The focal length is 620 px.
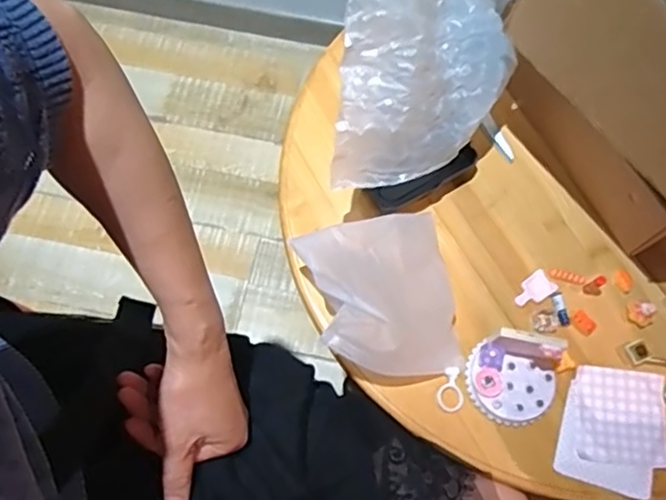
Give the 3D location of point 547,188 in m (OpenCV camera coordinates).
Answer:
(0.212, -0.061, 0.616)

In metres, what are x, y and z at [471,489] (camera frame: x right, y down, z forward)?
(0.114, 0.197, 0.515)

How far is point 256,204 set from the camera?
3.761 feet

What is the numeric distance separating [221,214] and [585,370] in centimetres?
75.1

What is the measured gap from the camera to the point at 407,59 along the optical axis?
48.5cm

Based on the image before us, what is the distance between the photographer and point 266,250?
3.652ft

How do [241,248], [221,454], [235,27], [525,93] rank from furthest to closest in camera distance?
[235,27] > [241,248] > [525,93] > [221,454]

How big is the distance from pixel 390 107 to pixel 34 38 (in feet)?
0.90

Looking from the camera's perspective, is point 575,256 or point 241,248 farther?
point 241,248

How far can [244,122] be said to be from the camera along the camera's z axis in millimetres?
1202

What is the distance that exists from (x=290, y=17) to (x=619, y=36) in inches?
33.49

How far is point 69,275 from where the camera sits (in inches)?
43.32

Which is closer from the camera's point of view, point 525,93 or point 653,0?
point 653,0

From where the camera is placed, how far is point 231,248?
43.81 inches

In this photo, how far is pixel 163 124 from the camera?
1.20 m

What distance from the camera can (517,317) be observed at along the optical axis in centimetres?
56.2

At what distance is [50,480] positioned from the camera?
14.50 inches

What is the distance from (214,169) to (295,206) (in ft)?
2.02

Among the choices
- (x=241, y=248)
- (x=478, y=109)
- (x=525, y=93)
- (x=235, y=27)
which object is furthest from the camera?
(x=235, y=27)

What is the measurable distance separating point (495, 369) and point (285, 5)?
0.88 metres

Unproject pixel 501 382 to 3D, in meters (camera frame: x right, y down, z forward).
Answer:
(0.143, 0.112, 0.527)

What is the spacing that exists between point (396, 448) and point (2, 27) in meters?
0.41

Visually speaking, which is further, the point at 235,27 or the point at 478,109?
the point at 235,27
